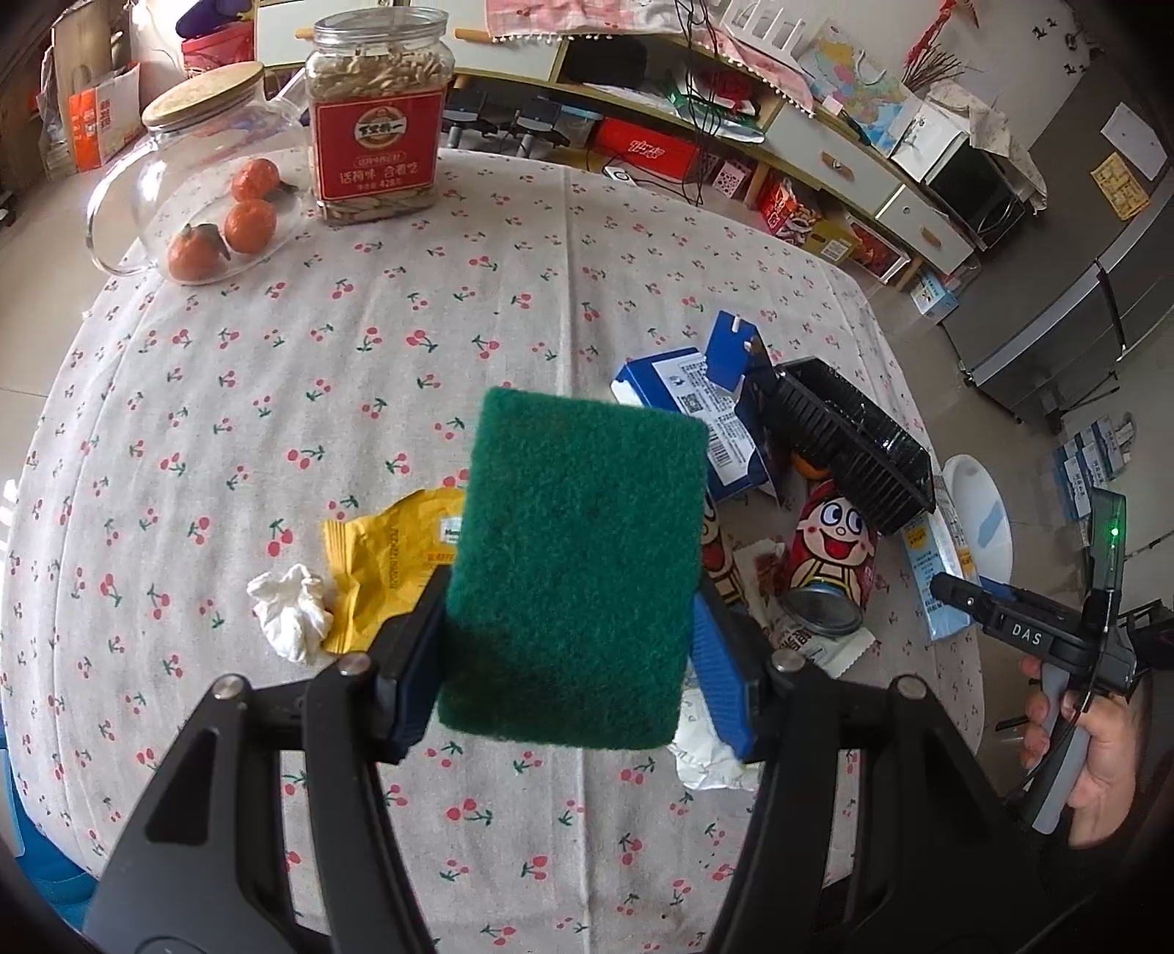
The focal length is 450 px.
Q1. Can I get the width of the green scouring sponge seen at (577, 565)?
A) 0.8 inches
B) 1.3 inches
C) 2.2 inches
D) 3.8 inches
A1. C) 2.2 inches

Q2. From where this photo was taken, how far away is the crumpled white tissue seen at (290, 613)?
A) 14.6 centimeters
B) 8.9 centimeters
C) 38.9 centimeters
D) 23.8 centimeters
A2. A) 14.6 centimeters

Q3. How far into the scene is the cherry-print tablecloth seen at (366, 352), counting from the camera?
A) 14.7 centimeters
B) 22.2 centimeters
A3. B) 22.2 centimeters

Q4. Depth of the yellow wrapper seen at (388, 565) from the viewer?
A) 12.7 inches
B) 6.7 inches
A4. B) 6.7 inches

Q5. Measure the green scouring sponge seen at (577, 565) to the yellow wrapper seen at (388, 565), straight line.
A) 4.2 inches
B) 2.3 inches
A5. A) 4.2 inches

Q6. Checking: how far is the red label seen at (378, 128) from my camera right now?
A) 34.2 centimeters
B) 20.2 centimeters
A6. B) 20.2 centimeters

